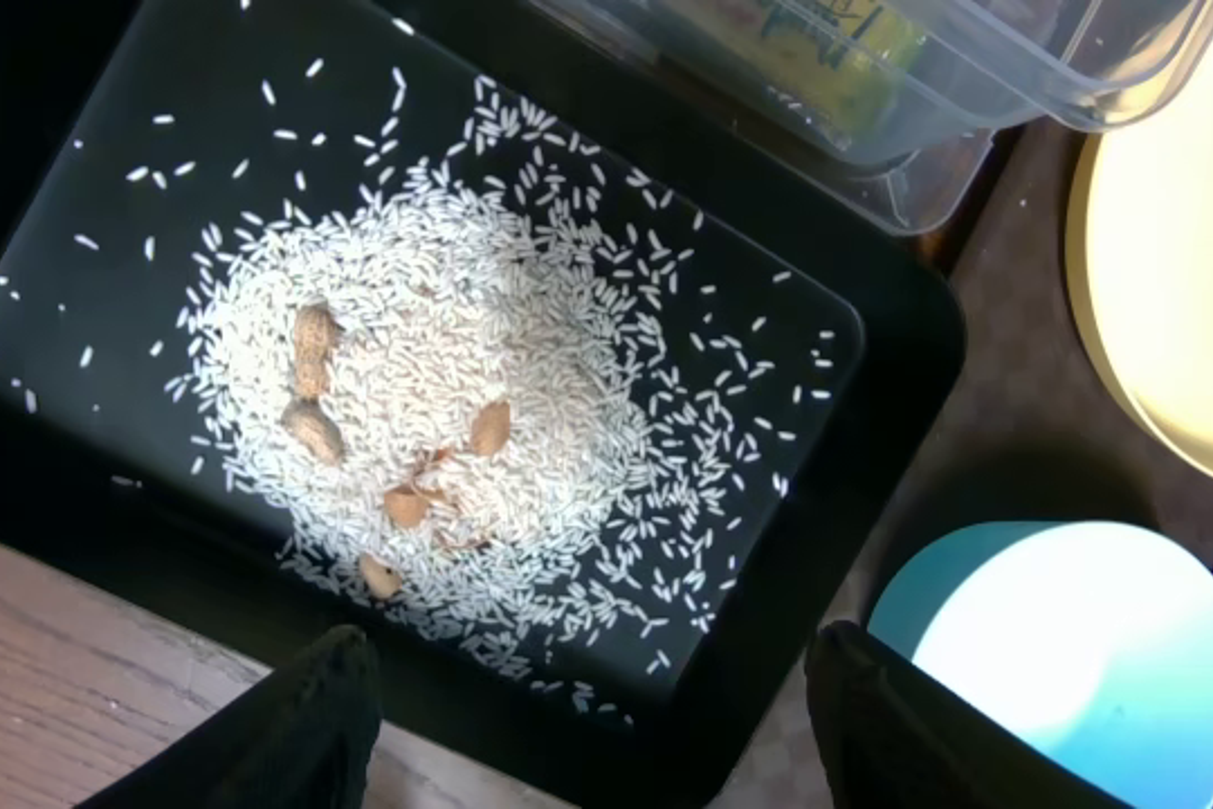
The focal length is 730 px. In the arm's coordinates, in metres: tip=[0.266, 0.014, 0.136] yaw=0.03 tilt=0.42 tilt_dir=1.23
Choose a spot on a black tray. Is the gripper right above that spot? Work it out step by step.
Black tray: pixel (5, 470)
Spot straight below the gripper: (513, 481)
Gap right in the image: about -0.147 m
Gap up in the image: about 0.005 m
Image right, in the arm's axes = (cos(yaw), sin(yaw)) = (cos(0.03), sin(0.03)) = (1.000, 0.030)
Image up, in the arm's axes = (-sin(yaw), cos(yaw)) = (-0.030, 1.000)
Move = gap right * image right + gap up * image up = -0.147 * (1.000, 0.030) + 0.005 * (-0.030, 1.000) = (-0.147, 0.001) m
New position = tip + move = (0.266, 0.014) + (-0.147, 0.001) = (0.119, 0.015) m
Distance to move = sqrt((-0.147)^2 + 0.001^2) = 0.147 m
Lined up (within 0.02 m)? 0.147 >= 0.02, so no
